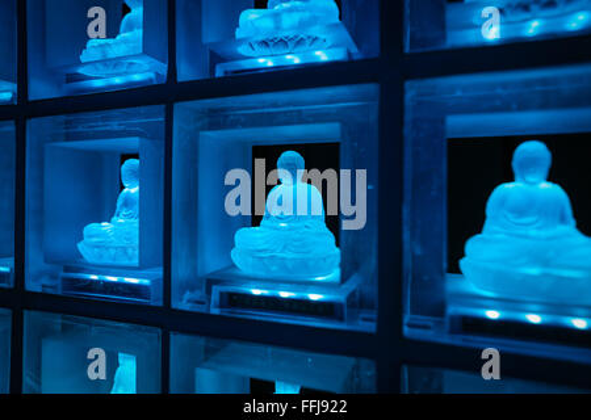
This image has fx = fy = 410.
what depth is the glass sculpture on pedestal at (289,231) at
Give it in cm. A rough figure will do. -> Around 36 cm.
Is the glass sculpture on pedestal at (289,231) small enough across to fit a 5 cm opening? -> Nope.
